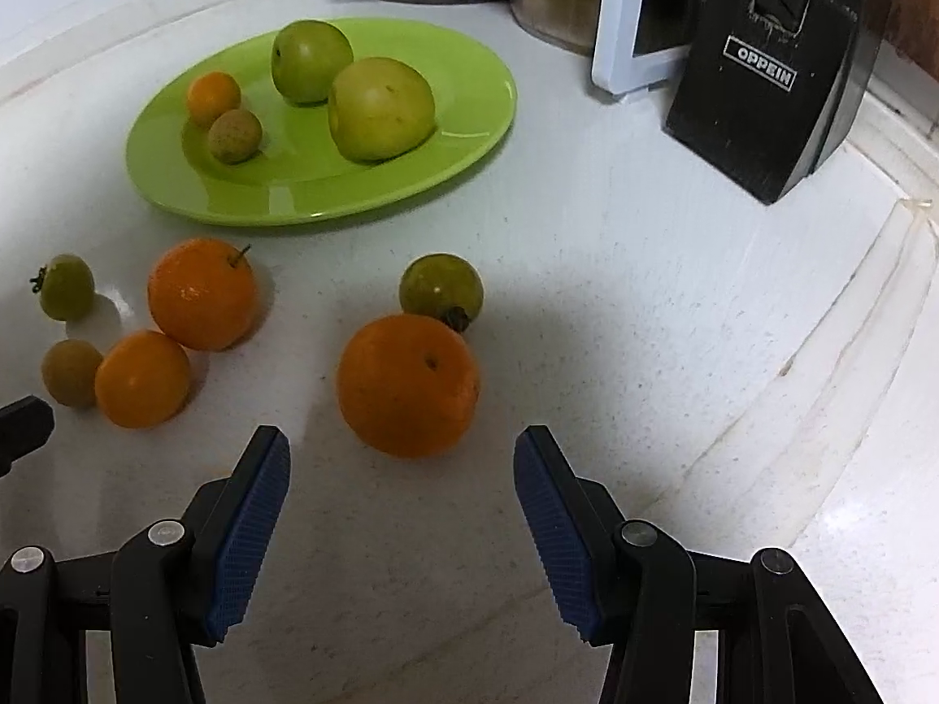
Suppose a gust pushed the orange seen at 405,378 rightward in the camera's view. Would that bring it nearer to the black knife block seen at 767,99 side to side?
[A] no
[B] yes
Answer:
[B] yes
If something is placed just right of the black knife block seen at 767,99 in the picture, is it on the side of the black knife block seen at 767,99 that faces the orange seen at 405,378?
[A] no
[B] yes
Answer:
[A] no
After the wrist spins the camera 180 degrees about its viewing axis, where does the green plate seen at 297,180 appear, left or right?
[A] left
[B] right
Answer:
[B] right
